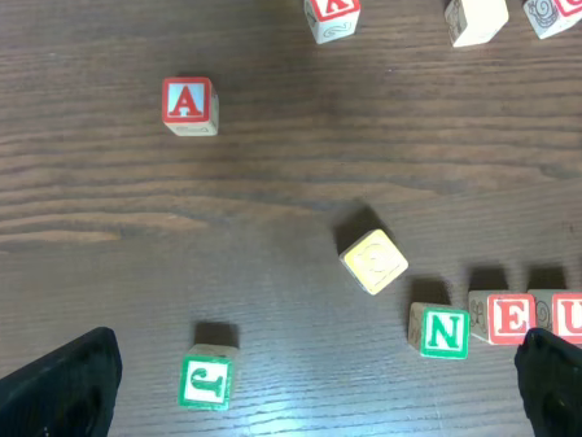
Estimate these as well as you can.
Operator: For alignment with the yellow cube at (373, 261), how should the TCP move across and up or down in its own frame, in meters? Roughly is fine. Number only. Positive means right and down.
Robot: (0.04, 0.07)
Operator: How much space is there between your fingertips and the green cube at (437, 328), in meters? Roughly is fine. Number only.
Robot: 0.18
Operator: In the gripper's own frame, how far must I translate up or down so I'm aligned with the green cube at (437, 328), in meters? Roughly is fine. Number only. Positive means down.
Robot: 0.11
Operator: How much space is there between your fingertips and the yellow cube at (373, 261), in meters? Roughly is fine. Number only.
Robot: 0.17
